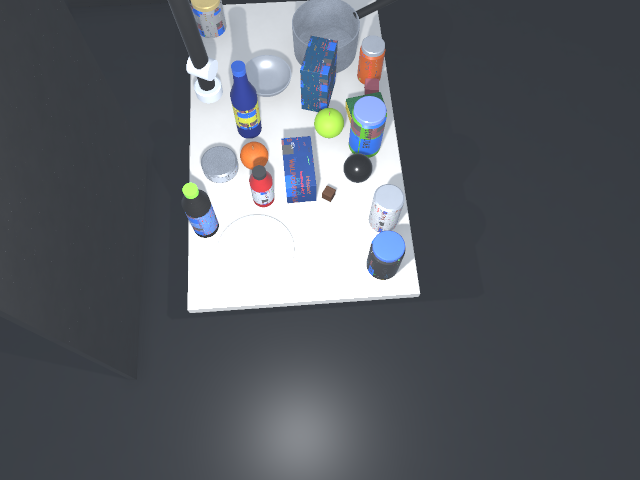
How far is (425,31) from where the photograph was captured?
250.5 cm

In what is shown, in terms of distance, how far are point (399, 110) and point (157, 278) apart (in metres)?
1.19

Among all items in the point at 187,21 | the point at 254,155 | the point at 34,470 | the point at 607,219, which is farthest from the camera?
the point at 607,219

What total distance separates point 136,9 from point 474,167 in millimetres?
1663

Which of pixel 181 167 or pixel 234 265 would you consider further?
pixel 181 167

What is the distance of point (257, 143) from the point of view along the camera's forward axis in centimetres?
130.2

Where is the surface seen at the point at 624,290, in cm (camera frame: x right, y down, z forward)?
(111.9, 18.6, 205.3)

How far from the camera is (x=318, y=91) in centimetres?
132.6

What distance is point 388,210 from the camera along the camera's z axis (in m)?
1.17

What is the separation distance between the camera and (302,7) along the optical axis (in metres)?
1.42

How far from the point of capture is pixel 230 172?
130.0 centimetres

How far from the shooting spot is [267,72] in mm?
1445

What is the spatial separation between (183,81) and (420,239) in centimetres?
120.7

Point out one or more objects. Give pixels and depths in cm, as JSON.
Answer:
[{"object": "can", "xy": [386, 207], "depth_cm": 117.1}, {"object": "box", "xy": [318, 73], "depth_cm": 126.6}]

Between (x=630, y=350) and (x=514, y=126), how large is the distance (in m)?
0.97

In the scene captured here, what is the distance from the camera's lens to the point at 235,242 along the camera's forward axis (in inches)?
49.67

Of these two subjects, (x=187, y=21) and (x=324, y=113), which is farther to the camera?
(x=324, y=113)

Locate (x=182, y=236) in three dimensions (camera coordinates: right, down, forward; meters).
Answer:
(-0.520, -0.013, 2.114)
